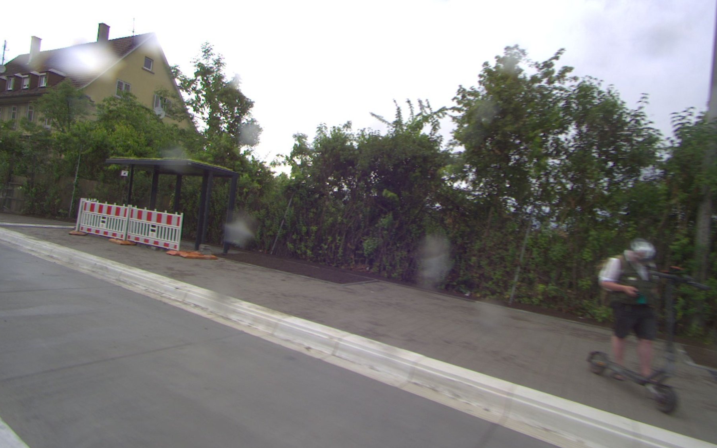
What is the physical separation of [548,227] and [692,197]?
8.85 feet

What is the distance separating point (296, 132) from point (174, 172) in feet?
17.2

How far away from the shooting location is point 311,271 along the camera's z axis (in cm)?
998

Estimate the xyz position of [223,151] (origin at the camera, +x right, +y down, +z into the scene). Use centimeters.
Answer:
(-506, -262, 1473)

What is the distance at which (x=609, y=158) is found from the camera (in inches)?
344

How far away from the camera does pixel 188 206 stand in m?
15.1

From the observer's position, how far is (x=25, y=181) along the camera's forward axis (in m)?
17.2

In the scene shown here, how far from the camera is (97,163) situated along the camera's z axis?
1652 centimetres

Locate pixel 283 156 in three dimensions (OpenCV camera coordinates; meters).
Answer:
(-2.94, -2.55, 15.48)

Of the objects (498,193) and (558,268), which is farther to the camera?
(498,193)

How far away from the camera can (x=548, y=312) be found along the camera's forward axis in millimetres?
8257

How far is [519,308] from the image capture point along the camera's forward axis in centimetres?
851

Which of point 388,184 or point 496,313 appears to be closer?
point 496,313

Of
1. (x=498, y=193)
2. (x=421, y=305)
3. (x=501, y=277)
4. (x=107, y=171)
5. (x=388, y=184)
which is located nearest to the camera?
(x=421, y=305)

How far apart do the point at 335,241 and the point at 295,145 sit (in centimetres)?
488

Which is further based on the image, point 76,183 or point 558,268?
point 76,183

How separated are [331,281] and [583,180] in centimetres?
621

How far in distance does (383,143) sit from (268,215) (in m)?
5.20

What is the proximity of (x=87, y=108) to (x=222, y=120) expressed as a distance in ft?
53.1

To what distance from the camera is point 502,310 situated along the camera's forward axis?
8.28 metres

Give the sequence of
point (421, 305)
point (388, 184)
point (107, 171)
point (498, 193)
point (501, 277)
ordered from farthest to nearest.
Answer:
point (107, 171) > point (388, 184) > point (498, 193) > point (501, 277) > point (421, 305)

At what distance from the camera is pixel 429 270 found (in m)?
10.3

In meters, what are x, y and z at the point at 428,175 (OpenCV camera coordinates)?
(2.01, -1.33, 11.24)
